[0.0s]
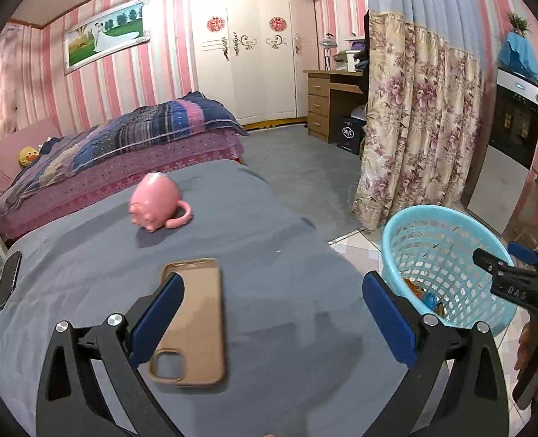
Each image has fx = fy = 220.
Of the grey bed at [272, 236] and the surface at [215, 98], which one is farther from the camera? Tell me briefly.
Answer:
The surface at [215, 98], I'd say.
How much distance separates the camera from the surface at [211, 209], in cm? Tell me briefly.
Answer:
Estimated at 35 cm.
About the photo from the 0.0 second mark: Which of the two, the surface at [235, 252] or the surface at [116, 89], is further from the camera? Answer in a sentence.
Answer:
My answer is the surface at [116, 89].
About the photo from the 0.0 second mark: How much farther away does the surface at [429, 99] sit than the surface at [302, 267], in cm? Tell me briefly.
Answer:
About 35 cm.
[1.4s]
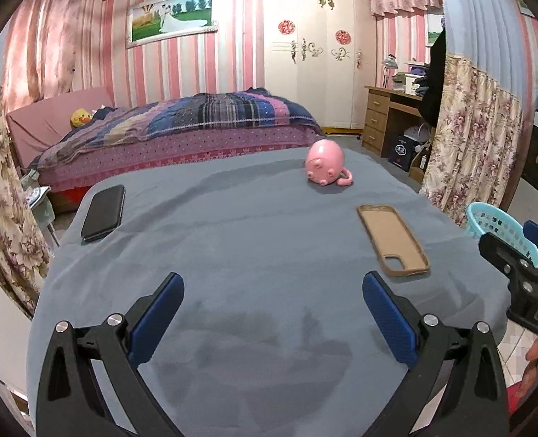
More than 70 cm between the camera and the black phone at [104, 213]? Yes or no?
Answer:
no
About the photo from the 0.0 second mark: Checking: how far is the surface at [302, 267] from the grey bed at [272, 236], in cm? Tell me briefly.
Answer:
About 6 cm apart.
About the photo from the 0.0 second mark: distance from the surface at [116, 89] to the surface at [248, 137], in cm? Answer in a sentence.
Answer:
I'd say 201 cm.
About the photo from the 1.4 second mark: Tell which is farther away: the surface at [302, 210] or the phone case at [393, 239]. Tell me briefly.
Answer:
Looks like the surface at [302, 210].
